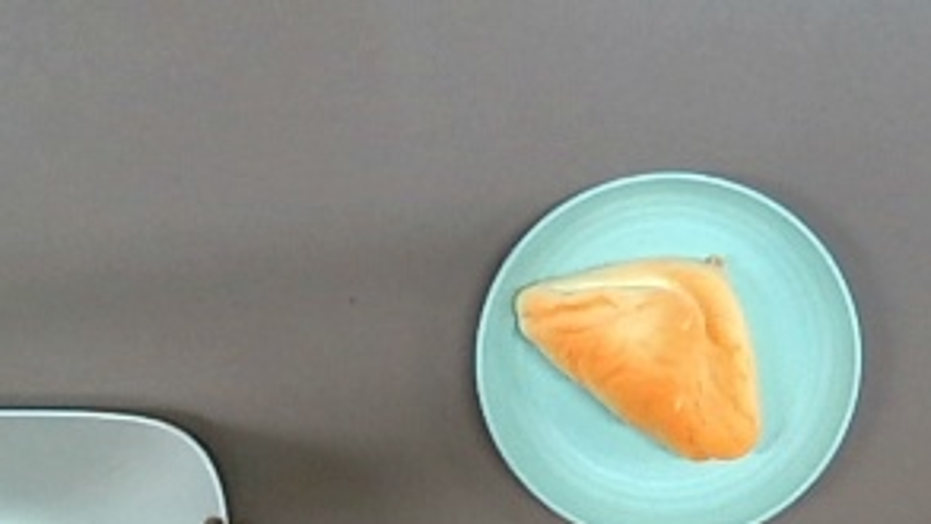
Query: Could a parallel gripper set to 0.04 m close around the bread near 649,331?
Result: No.
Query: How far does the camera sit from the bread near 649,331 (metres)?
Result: Roughly 0.609 m.
